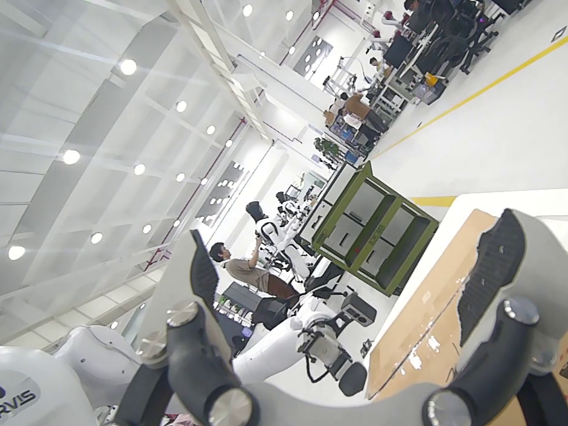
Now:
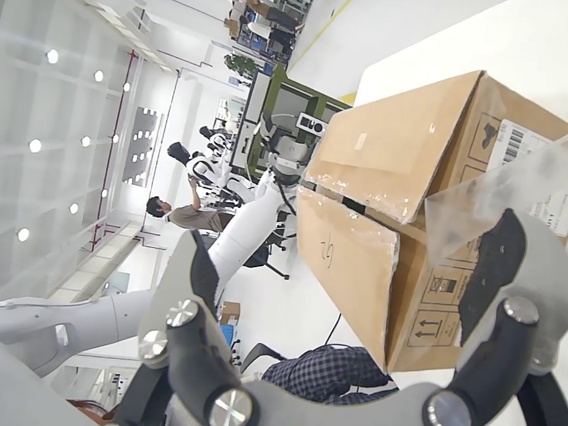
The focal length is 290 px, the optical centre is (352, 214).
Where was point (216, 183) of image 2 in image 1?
[277, 246]
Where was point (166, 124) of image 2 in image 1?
[249, 180]
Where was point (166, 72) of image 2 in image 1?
[263, 139]
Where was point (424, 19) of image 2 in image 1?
[507, 148]
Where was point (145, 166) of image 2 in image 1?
[218, 210]
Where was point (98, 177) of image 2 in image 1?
[177, 208]
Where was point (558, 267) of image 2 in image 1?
on the gripper
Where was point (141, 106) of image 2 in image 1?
[234, 161]
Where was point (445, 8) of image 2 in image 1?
[529, 143]
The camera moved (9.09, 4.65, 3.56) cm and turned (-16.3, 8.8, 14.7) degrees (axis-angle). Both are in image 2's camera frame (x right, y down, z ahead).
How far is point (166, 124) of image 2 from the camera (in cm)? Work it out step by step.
In image 1: (249, 180)
Lens distortion: small
Without the rotation = (249, 180) rotated by (16.3, -8.8, -14.7) degrees = (169, 124)
Disparity in x = 169 - 166 = 3 px, too small to triangulate
Estimated depth ≈ 592.5 cm
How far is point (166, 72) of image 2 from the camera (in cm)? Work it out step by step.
In image 1: (263, 139)
Lens distortion: small
Without the rotation = (263, 139) rotated by (16.3, -8.8, -14.7) degrees = (166, 71)
Disparity in y = 71 - 72 = -1 px, too small to triangulate
Estimated depth ≈ 592.9 cm
